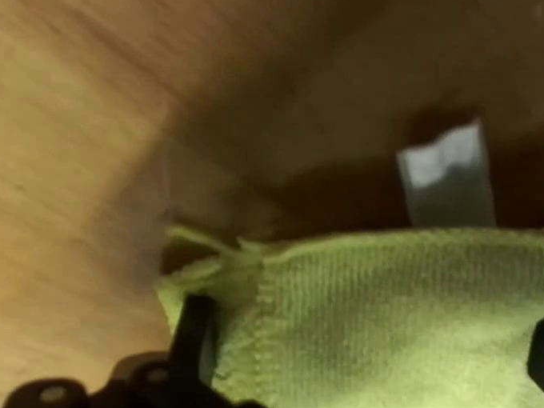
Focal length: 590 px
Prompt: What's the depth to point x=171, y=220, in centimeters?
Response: I'd say 14.1cm.

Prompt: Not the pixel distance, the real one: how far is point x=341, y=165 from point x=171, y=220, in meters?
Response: Straight line: 0.043m.

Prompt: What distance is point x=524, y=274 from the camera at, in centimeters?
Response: 13.5cm.

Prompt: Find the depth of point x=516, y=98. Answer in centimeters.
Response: Estimated at 12.4cm.

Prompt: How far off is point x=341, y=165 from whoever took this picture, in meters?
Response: About 0.133m.

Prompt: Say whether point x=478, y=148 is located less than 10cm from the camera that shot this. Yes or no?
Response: no

